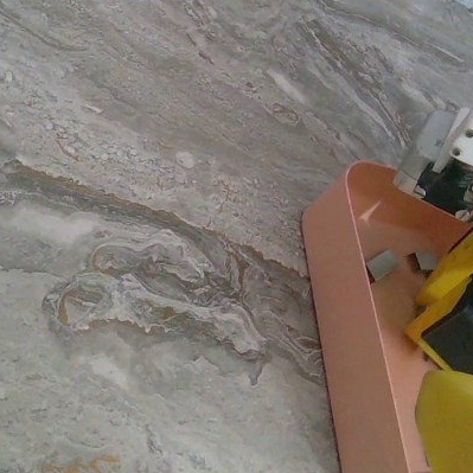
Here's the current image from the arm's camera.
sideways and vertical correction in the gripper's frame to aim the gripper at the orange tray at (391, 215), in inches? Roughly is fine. Right by 5 inches, down by 2 inches.
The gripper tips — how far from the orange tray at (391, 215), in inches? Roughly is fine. Around 10 inches.
